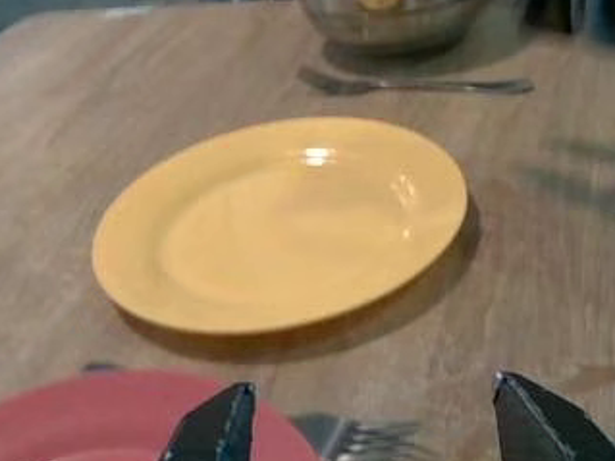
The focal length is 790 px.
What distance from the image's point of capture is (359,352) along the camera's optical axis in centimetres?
37.3

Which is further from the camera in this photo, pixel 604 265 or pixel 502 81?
pixel 502 81

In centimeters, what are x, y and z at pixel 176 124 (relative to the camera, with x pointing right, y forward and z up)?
(-10.5, 62.6, 8.4)

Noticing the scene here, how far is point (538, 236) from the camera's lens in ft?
1.414

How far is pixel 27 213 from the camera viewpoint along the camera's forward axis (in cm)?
54.4

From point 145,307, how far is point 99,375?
54 millimetres

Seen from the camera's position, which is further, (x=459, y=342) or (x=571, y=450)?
(x=459, y=342)

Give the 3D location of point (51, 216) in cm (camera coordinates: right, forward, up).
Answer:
(-17.6, 53.3, 0.9)

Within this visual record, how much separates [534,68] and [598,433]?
0.565m

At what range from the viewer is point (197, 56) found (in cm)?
74.1

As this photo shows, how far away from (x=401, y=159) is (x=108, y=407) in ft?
0.819

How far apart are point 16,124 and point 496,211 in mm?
432

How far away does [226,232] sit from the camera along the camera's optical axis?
1.557 ft

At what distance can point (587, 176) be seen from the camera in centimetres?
47.5

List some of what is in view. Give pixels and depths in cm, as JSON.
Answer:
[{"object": "steel bowl", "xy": [398, 2], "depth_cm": 60.8}]

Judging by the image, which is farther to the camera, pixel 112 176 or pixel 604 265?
pixel 112 176

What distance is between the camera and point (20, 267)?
1.591ft

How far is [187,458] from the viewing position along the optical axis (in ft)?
0.279
